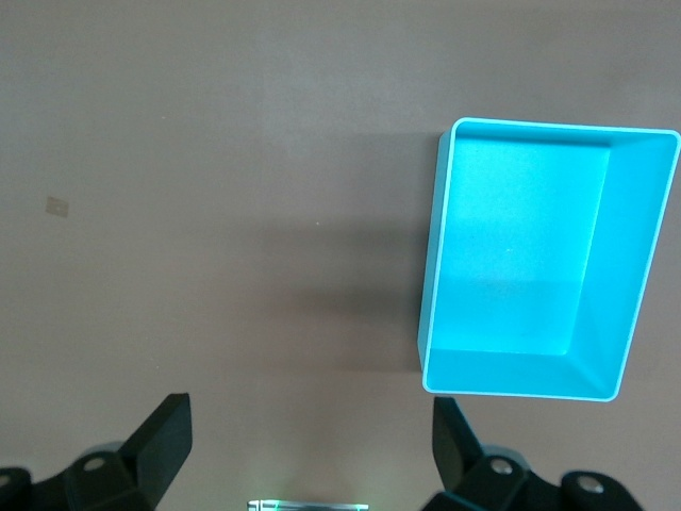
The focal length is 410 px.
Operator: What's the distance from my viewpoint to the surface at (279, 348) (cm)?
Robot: 59.9
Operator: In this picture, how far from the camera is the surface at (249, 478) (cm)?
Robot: 65.5
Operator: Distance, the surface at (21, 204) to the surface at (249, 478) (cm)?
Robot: 52.3
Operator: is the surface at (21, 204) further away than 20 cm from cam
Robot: Yes
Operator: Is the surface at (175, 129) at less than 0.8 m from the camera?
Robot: Yes
